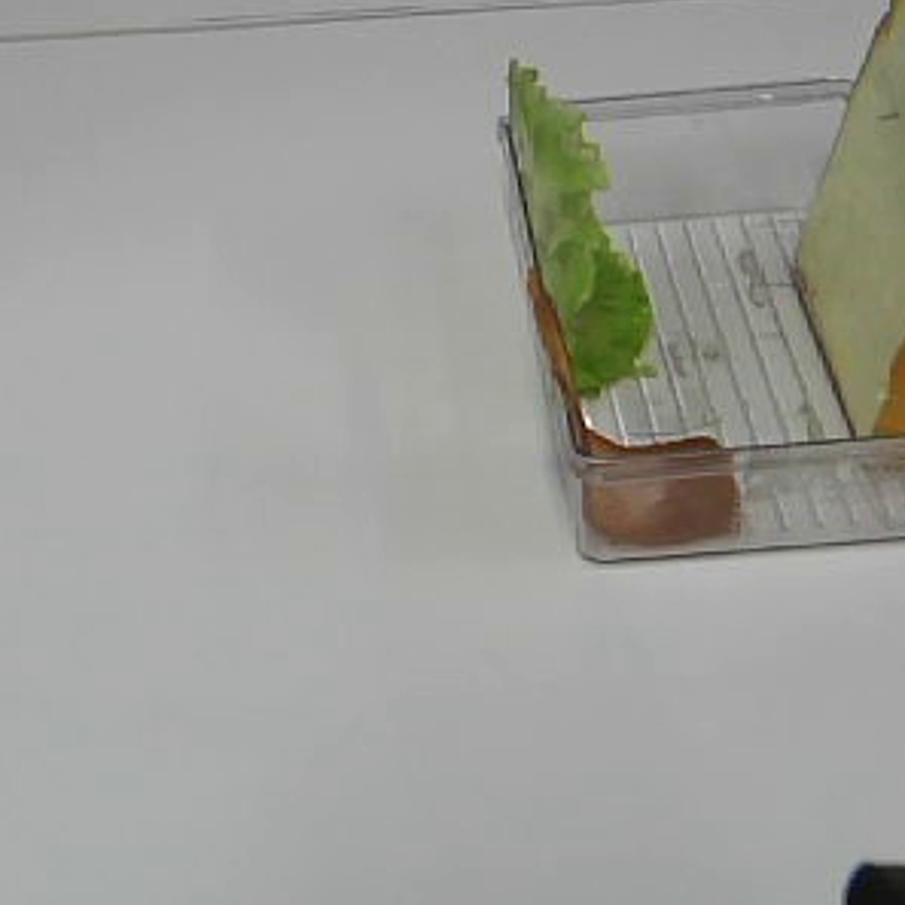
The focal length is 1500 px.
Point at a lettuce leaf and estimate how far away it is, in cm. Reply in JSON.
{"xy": [601, 297], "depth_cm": 48.0}
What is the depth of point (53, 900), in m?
0.401
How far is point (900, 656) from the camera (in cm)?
44.6
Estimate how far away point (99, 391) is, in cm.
53.3
